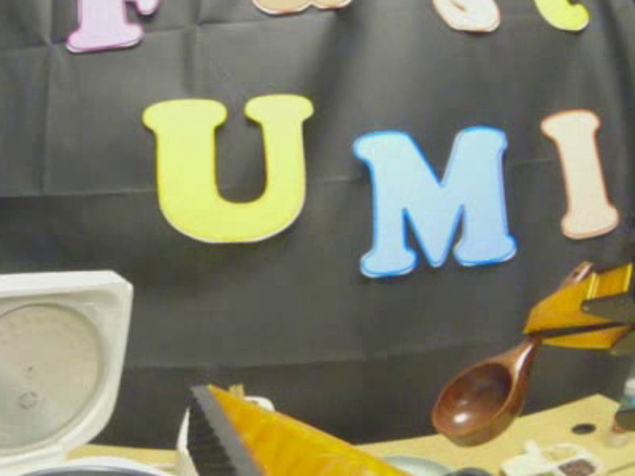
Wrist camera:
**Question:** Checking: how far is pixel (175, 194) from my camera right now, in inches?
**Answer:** about 39.7 in

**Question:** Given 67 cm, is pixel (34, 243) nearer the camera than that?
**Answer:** no

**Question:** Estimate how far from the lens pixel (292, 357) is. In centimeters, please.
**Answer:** about 102.6 cm

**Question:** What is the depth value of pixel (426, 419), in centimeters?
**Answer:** about 105.0 cm

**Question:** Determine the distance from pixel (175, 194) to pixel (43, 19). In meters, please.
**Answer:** about 0.648 m

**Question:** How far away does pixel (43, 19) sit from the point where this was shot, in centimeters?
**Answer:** about 103.6 cm

